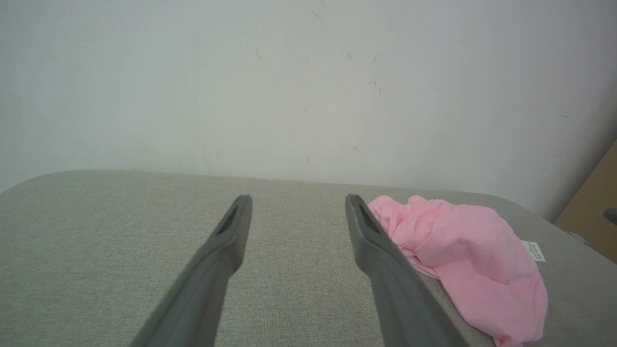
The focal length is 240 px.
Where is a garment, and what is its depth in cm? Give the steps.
Position in the image: (459, 244)
Edges: (442, 283), (505, 221)
Apparent span = √((505 − 442)² + (283 − 221)²) = 88 px
Real span ≈ 10.4 cm
Depth = focal length × real span / apparent span = 240 × 10.4 / 88 = 28.4 cm
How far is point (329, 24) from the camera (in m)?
0.50
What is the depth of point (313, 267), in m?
0.28
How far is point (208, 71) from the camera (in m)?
0.51
